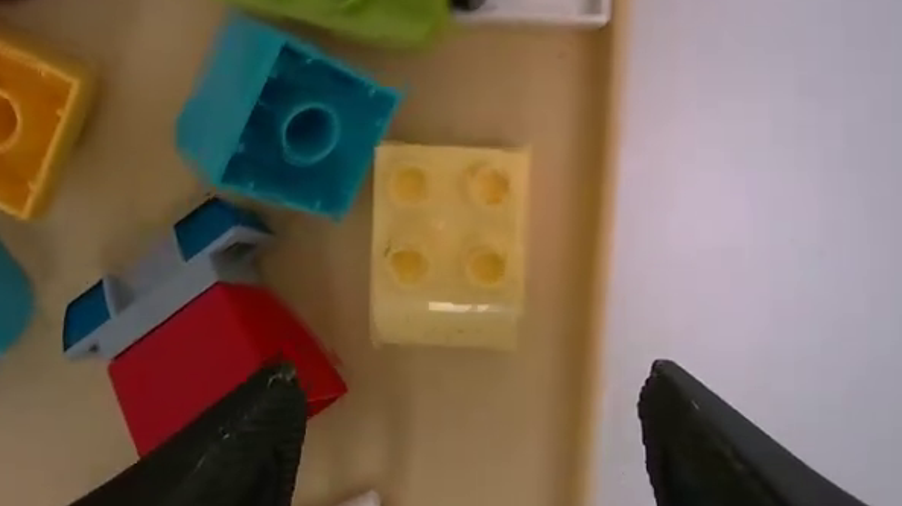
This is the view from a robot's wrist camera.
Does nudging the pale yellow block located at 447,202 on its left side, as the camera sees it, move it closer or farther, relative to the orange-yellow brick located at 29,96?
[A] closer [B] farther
B
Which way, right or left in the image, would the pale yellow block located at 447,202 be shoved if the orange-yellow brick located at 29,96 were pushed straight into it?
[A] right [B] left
A
